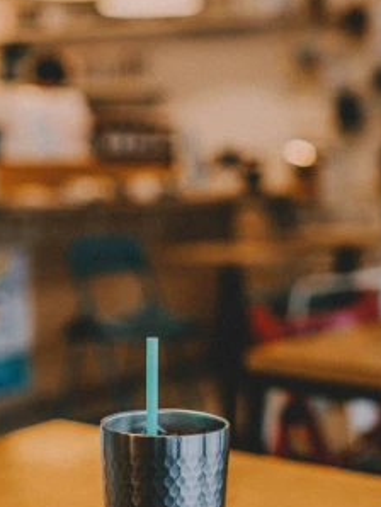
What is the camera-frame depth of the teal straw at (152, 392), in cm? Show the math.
Opposite edges: (152, 337), (151, 435)
Physical span across the view ≈ 7.0 cm
Span in pixels = √((152 - 151)² + (435 - 337)²) = 98 px
Focal length ≈ 1140 px
Distance from the camera = focal length × physical span / span in pixels = 1140 × 7.0 / 98 = 81.4 cm
